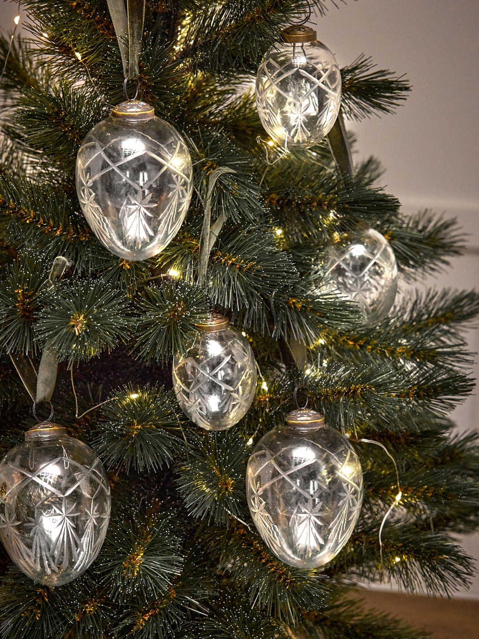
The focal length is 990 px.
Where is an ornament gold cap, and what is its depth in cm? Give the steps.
Position in the image: (133, 111)
Edge pixels: (111, 111), (154, 112)
Apparent span = √((154 - 111)² + (112 - 111)²) = 43 px
True span ≈ 2.7 cm
Distance = focal length · true span / apparent span = 990 · 2.7 / 43 = 62.2 cm
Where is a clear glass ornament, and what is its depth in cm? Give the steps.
Position in the image: (304, 489)
Edge pixels: (301, 409), (307, 567)
Apparent span = √((307 - 301)² + (567 - 409)²) = 158 px
True span ≈ 10.8 cm
Distance = focal length · true span / apparent span = 990 · 10.8 / 158 = 67.7 cm
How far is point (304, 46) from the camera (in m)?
0.71
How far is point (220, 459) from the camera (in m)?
0.73
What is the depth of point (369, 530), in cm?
82.3
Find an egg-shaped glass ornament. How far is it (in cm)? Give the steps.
Position in the image: (133, 181)
Edge pixels: (132, 100), (137, 259)
Apparent span = √((137 - 132)² + (259 - 100)²) = 159 px
True span ≈ 10.2 cm
Distance = focal length · true span / apparent span = 990 · 10.2 / 159 = 63.5 cm
